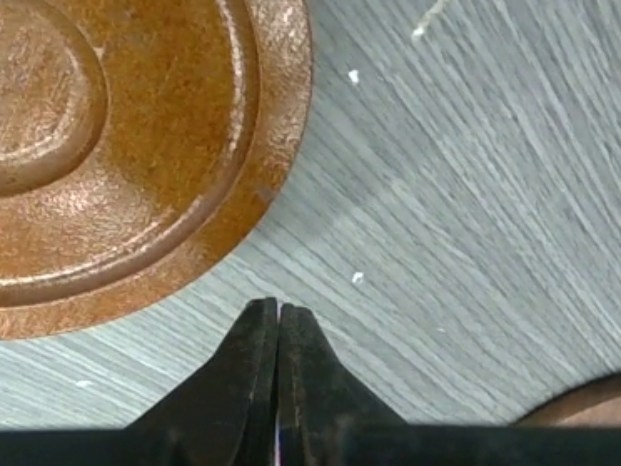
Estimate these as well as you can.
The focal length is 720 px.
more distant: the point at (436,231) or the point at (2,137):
point at (436,231)
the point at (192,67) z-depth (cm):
12
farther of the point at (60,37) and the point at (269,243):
point at (269,243)
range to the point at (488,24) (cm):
14
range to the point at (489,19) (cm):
13
